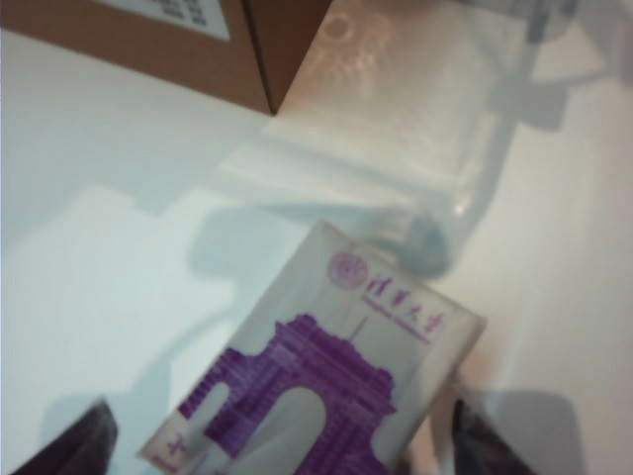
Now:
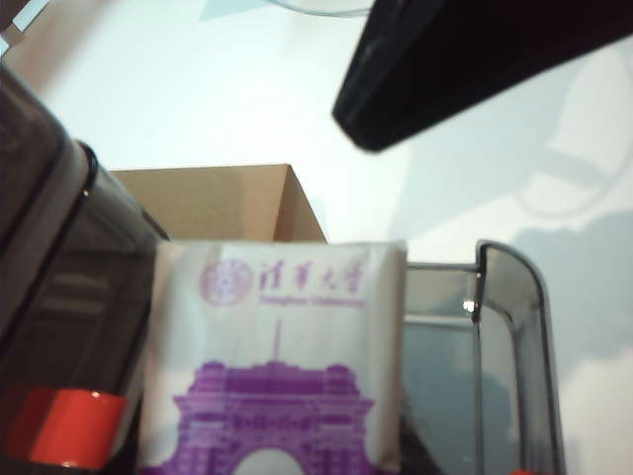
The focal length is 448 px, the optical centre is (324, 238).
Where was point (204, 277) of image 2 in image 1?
moved
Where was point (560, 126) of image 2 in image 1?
out of view
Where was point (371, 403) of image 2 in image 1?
moved
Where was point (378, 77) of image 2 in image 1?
moved
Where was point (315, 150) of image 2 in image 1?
out of view
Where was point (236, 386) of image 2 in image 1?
moved
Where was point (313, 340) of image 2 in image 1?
moved
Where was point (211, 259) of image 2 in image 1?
moved
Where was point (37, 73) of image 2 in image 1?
out of view
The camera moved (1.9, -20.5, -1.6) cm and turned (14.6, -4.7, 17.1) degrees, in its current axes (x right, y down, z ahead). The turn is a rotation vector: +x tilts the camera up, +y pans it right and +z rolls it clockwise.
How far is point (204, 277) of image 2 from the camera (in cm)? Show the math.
Same point in image 1: it moved, so can't triangulate
Estimated depth ≈ 8.1 cm
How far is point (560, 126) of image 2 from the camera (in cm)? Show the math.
Same point in image 1: out of view, so can't triangulate
Estimated depth ≈ 31.4 cm
